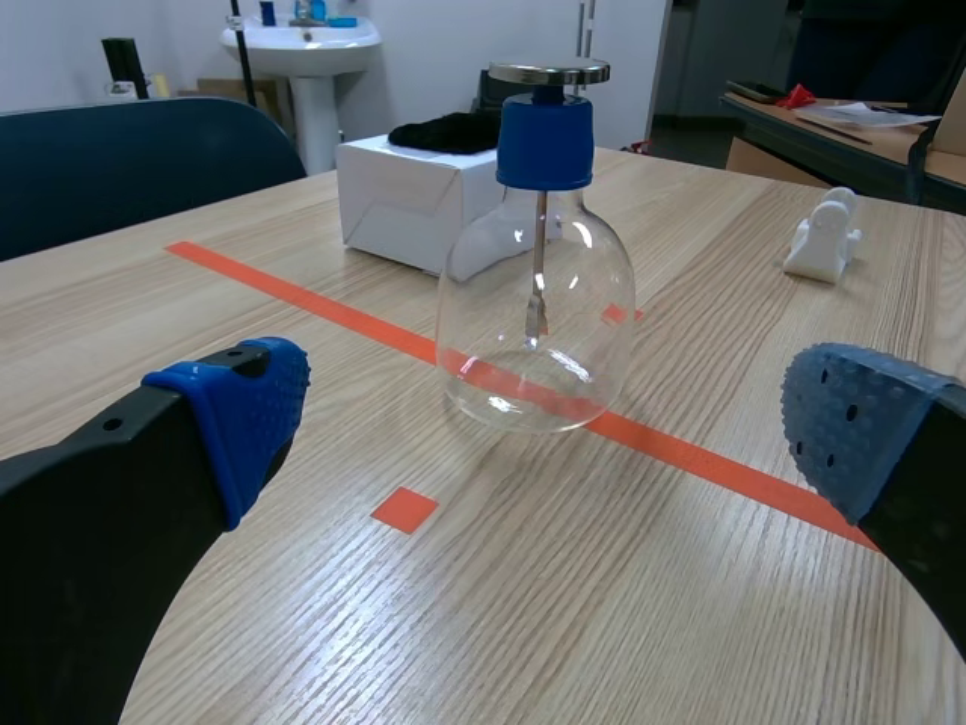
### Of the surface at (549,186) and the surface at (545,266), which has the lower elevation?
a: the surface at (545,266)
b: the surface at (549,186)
a

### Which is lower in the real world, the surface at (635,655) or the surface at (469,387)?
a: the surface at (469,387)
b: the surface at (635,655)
b

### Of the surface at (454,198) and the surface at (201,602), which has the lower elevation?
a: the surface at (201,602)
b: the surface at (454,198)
a

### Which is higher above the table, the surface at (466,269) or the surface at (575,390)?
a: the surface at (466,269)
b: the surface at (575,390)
a

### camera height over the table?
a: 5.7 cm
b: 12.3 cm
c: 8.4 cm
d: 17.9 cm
d

